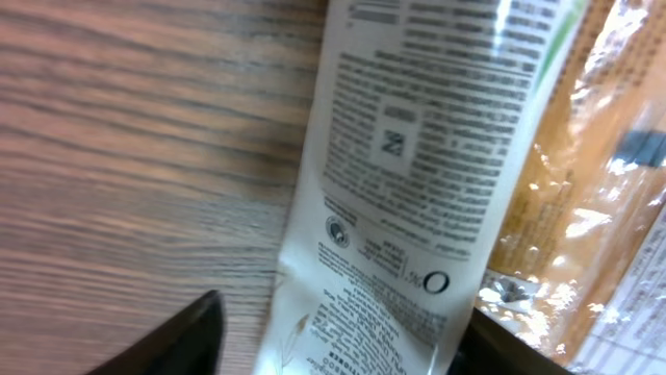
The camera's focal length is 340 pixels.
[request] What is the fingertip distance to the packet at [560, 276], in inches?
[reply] Around 2.5 in, I'd say.
